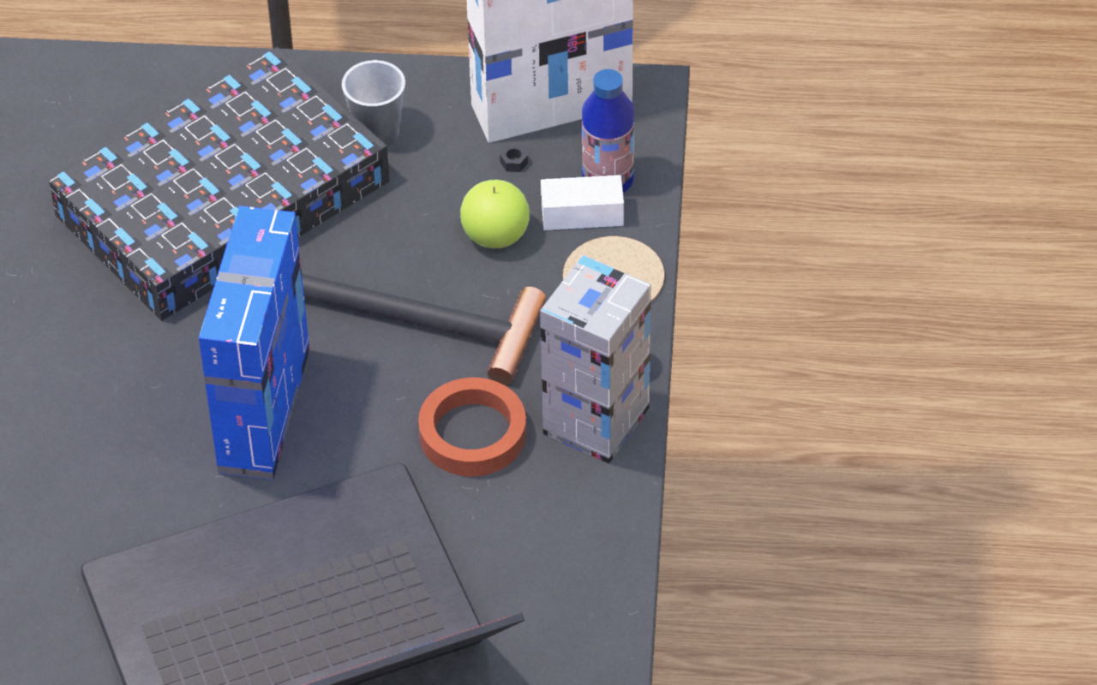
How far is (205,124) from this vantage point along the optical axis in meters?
3.596

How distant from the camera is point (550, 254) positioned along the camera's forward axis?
3.550m

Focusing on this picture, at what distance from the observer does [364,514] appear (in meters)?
3.325

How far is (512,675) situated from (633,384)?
32.0 centimetres

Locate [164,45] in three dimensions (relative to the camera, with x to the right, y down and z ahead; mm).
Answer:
(-417, -323, 3750)

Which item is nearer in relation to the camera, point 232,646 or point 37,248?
point 232,646

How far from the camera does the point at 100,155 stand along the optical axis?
140.58 inches

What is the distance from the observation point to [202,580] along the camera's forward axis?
3277 millimetres

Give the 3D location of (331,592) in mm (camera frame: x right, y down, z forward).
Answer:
(-206, 237, 3265)

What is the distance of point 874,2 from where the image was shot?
493.1cm

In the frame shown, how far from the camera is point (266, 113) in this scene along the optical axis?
3.605 metres

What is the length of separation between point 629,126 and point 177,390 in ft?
1.755

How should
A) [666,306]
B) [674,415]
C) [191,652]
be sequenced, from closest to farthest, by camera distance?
1. [191,652]
2. [666,306]
3. [674,415]

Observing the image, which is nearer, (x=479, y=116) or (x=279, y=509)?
(x=279, y=509)

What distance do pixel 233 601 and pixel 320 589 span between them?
0.273 feet

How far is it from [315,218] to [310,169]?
0.174ft

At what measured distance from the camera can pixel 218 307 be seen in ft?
10.618
